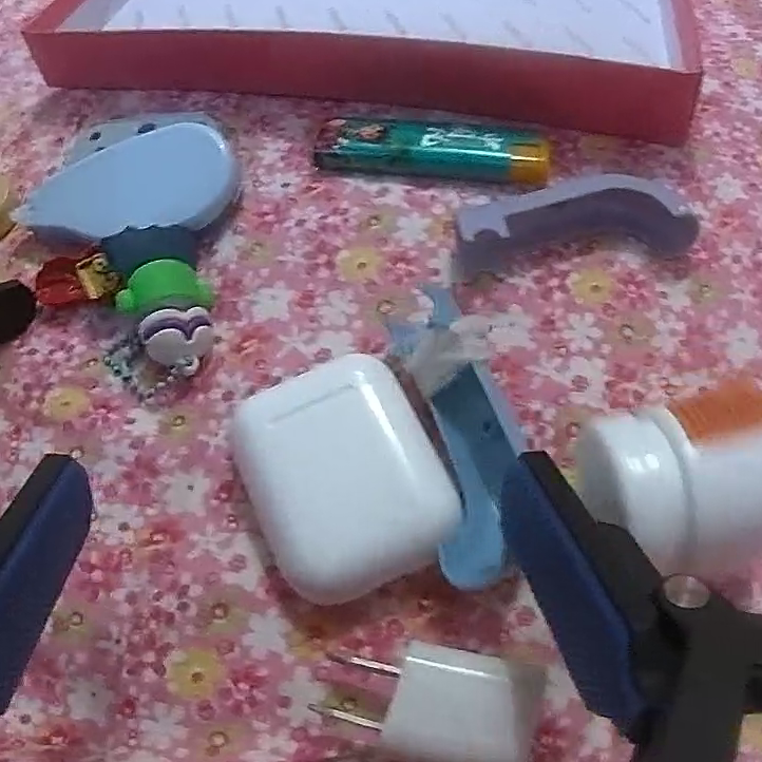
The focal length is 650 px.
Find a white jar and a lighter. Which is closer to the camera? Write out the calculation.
White jar: at (694, 473), depth ≈ 9.7 cm
Lighter: at (431, 151), depth ≈ 20.1 cm
Comparison: 9.7 < 20.1
Closer: white jar
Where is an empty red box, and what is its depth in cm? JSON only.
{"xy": [362, 67], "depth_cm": 21.8}
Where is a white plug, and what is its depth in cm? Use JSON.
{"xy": [457, 726], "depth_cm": 9.5}
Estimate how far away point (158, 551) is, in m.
0.148
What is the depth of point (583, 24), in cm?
24.5
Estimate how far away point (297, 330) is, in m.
0.182
